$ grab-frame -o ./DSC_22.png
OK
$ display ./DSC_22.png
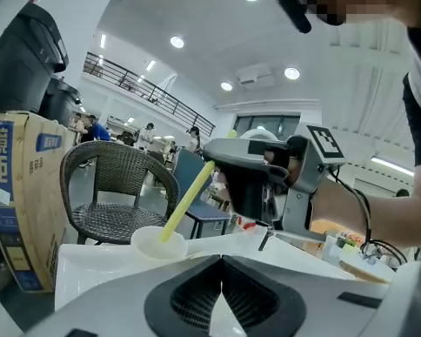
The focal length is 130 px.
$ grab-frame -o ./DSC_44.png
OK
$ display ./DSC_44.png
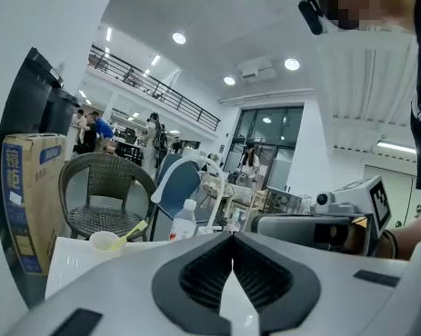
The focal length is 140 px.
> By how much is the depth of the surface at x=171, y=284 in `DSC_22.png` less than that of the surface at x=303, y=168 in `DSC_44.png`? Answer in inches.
145.2
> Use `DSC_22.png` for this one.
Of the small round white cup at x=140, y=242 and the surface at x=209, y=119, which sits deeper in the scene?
surface at x=209, y=119
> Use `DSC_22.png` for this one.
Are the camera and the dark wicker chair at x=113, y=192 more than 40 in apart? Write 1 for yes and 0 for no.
0
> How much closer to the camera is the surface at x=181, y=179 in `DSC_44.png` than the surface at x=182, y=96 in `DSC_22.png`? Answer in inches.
179.3
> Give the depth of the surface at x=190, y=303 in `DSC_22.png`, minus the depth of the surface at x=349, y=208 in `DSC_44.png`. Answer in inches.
-1.9
